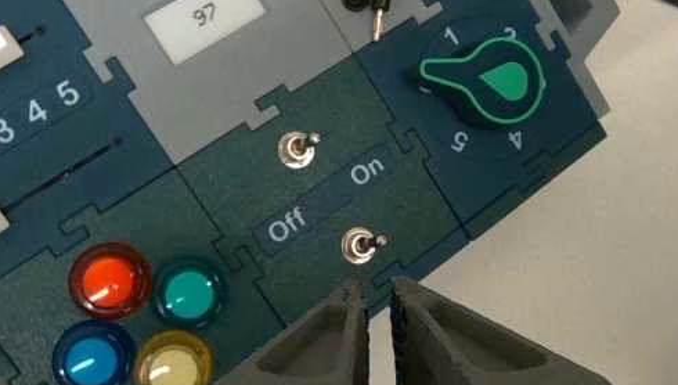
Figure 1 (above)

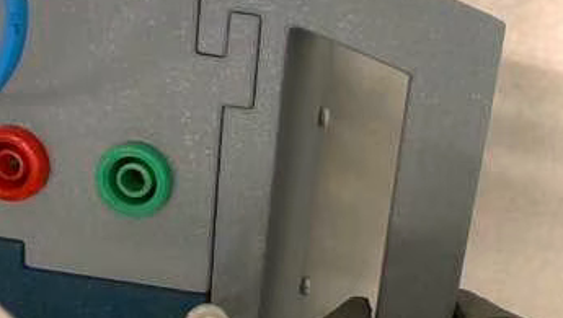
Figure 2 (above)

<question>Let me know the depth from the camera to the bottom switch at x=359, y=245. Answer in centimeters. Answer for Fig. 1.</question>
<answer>28.9 centimeters</answer>
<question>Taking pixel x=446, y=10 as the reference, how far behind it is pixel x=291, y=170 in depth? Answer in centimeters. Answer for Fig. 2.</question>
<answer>2.1 centimeters</answer>
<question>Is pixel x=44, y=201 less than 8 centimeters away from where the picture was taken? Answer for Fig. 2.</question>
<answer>no</answer>
